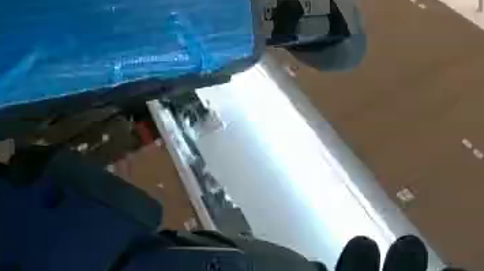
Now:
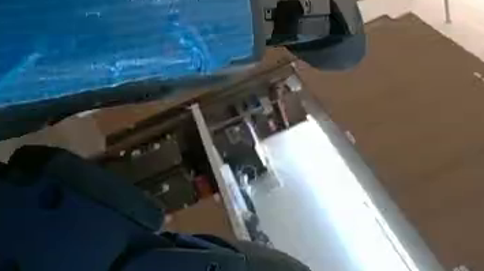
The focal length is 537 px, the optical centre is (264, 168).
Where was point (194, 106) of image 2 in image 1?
hidden
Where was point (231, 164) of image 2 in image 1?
[171, 108]
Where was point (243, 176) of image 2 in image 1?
[185, 120]
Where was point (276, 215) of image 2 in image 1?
[220, 156]
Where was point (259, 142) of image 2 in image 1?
hidden
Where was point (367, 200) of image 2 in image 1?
[310, 134]
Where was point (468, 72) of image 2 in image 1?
out of view
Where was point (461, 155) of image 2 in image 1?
[399, 82]
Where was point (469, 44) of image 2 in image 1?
out of view
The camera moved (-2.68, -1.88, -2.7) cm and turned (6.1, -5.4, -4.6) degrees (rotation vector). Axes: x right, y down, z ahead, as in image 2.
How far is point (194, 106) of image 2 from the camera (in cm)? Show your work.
Match in image 1: hidden, so can't triangulate
Depth ≈ 319.9 cm
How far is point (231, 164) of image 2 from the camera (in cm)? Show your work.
Match in image 1: (171, 108)
Lens distortion: small
Without the rotation = (171, 108) rotated by (-6.1, 5.4, 4.6) degrees = (226, 161)
Shift in x = 226 − 231 = -5 px, too small to triangulate
Depth ≈ 308.4 cm
